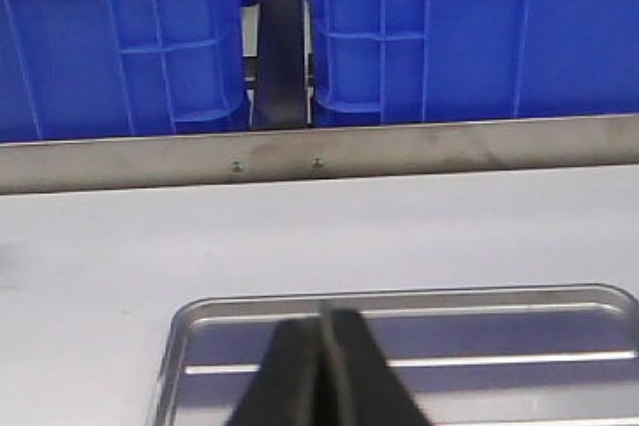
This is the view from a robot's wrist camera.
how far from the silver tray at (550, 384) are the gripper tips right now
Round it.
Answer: Approximately 31 cm.
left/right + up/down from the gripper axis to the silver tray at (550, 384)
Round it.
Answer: Right 11 cm and down 17 cm.
